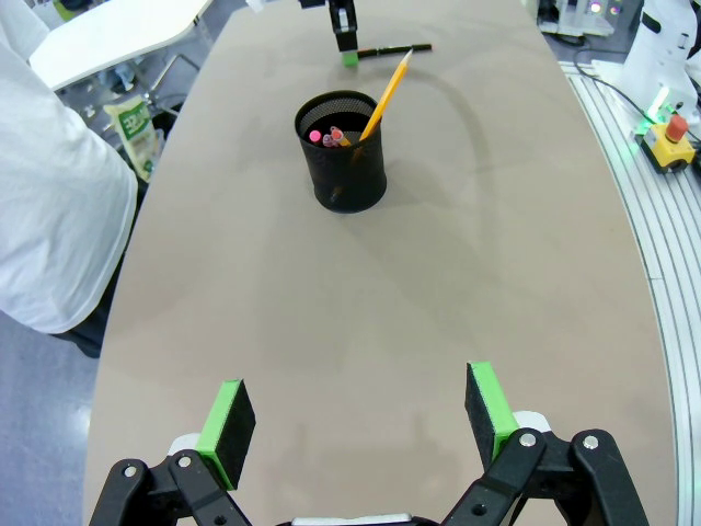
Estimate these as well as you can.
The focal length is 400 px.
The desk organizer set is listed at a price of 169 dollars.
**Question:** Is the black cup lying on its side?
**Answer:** No, it is upright.

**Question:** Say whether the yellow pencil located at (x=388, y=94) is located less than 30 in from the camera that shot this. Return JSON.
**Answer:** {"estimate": true}

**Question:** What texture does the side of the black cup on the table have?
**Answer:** Mesh

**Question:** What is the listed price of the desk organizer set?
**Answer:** The listed price is 169 dollars.

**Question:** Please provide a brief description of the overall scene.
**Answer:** A beige table holds a black cup containing a yellow pencil and other items with pink ends, and a dark pen-like object lies behind it. Black gripper fingers with green edges are visible at the bottom, and another green-tipped device appears at the top. A person in a white shirt is partly visible on the left, and a yellow box with a red button is on the right.

